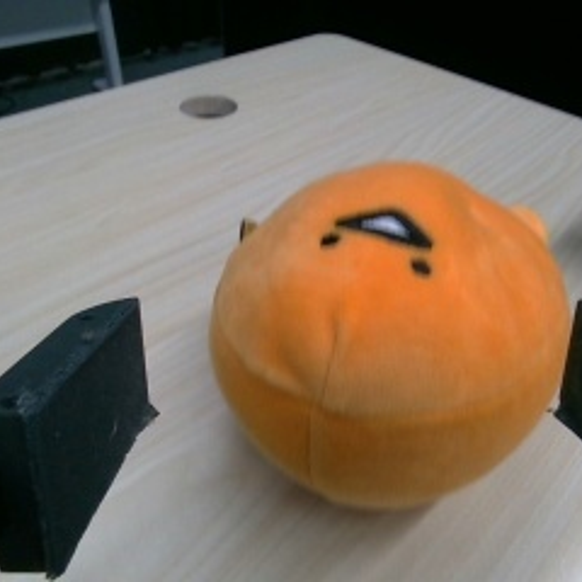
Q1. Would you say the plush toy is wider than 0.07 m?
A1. yep

